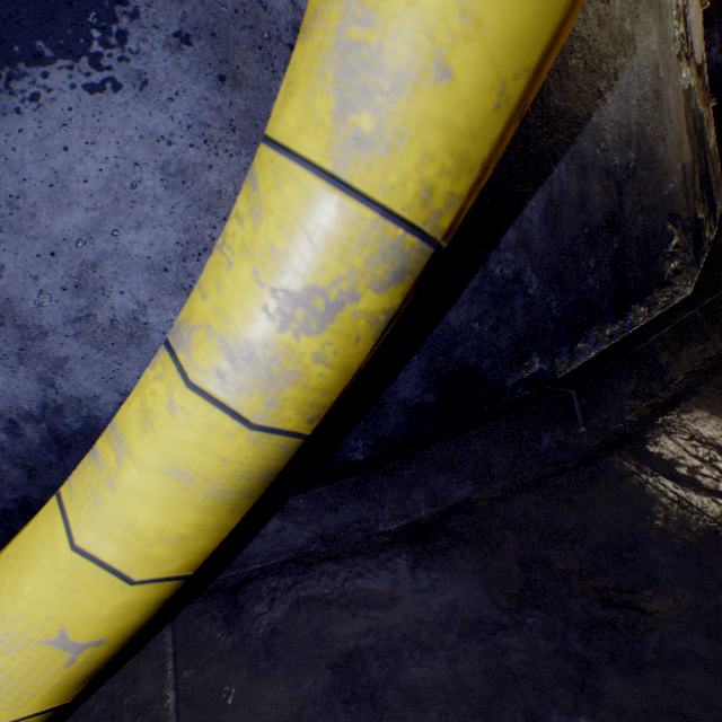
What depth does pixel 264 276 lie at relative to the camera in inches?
25.2

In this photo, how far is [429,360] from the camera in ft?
4.25

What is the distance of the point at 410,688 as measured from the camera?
38.1 inches

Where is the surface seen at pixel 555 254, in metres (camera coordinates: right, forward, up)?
(0.71, 1.32, 0.39)

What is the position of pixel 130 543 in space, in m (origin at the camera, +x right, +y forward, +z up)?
(-0.50, 0.78, -0.39)

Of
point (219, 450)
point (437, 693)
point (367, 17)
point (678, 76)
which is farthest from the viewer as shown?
point (678, 76)

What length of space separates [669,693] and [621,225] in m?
1.48

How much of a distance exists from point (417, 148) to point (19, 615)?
48.7 inches

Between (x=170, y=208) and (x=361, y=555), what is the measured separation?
4.25ft

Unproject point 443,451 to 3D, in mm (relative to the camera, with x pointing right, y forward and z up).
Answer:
(290, 1264, -318)

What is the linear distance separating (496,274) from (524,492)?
75 cm

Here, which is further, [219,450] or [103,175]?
[103,175]

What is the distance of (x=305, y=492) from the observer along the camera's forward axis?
1.29 m

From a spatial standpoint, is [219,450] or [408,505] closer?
[219,450]

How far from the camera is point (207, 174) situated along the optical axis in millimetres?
1105

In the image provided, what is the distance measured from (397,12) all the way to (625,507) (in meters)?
1.36

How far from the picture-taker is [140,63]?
3.38 ft

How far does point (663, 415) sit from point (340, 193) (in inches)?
57.0

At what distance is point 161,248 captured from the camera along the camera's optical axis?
3.85ft

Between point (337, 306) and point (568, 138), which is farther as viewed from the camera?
point (568, 138)

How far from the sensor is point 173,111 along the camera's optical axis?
1.06 meters

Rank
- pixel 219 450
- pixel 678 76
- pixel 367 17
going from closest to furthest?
pixel 367 17 < pixel 219 450 < pixel 678 76

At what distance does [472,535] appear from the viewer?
3.85 ft
